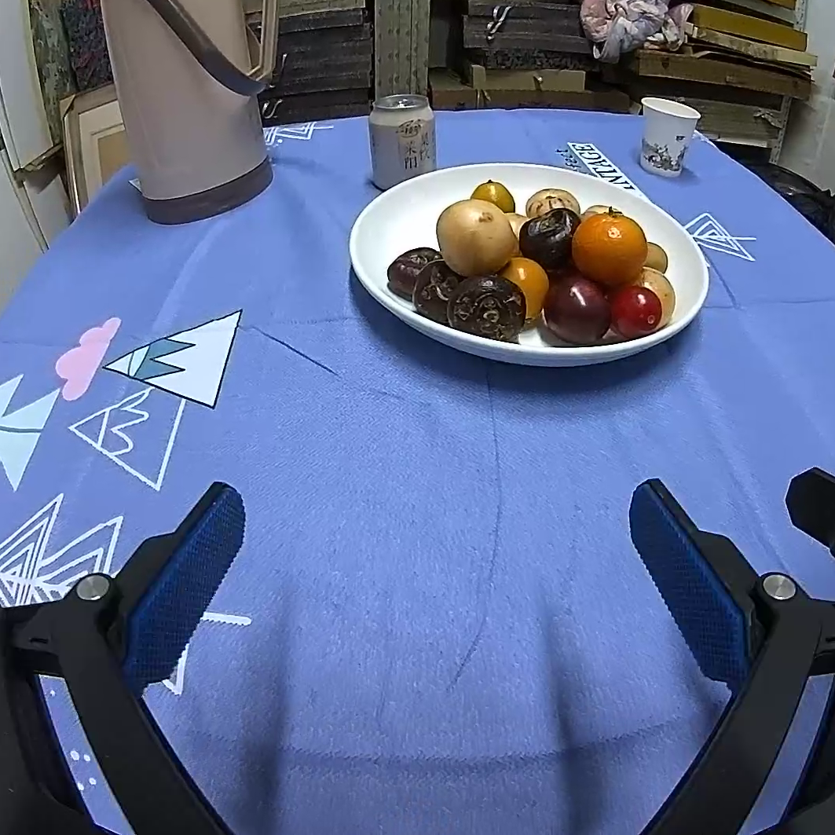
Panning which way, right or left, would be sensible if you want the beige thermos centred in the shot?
left
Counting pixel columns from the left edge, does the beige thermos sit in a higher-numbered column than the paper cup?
no
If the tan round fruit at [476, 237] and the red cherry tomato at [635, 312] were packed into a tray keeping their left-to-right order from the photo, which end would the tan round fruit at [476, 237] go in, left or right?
left
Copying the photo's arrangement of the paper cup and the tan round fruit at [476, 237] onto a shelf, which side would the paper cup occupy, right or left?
right
